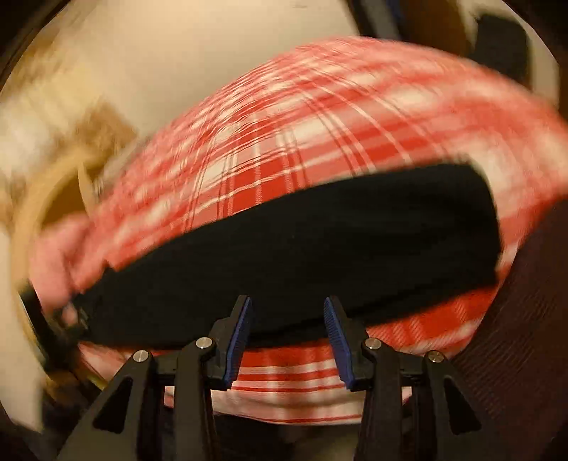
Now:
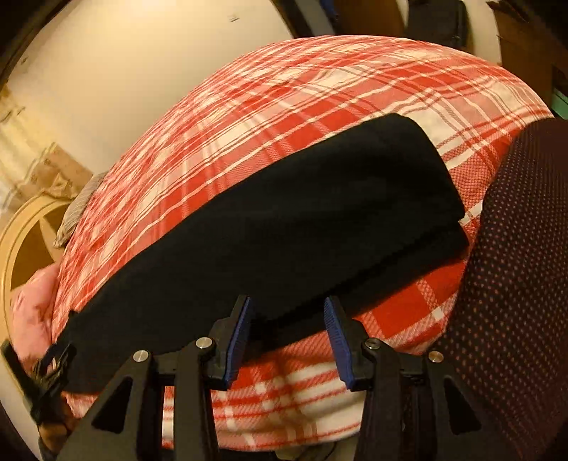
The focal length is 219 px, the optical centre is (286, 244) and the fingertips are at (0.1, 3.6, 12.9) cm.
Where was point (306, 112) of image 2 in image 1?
[382, 126]
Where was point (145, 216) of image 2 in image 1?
[208, 189]
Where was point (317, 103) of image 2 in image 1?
[392, 119]
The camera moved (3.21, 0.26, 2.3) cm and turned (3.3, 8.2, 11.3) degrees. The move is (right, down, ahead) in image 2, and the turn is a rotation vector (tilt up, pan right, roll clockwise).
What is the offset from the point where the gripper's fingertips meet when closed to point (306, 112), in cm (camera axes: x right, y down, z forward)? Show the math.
Match in image 1: (382, 126)
Lens distortion: too large to triangulate
Estimated depth ≈ 21.7 cm
Right of the camera ≈ 2.3 cm
Down from the camera ≈ -15.0 cm
Offset = (right, down, depth) - fingertips = (2.3, -15.0, 21.7) - (0.1, 3.6, 12.9) = (2.2, -18.6, 8.8) cm
Between the fingers? no
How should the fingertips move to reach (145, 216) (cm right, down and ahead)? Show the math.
Match in image 1: (208, 189)
Lens distortion: too large to triangulate
Estimated depth ≈ 27.4 cm
Right of the camera ≈ -20.9 cm
Down from the camera ≈ -4.1 cm
Offset = (right, down, depth) - fingertips = (-20.9, -4.1, 27.4) - (0.1, 3.6, 12.9) = (-21.0, -7.7, 14.5) cm
Between the fingers? no
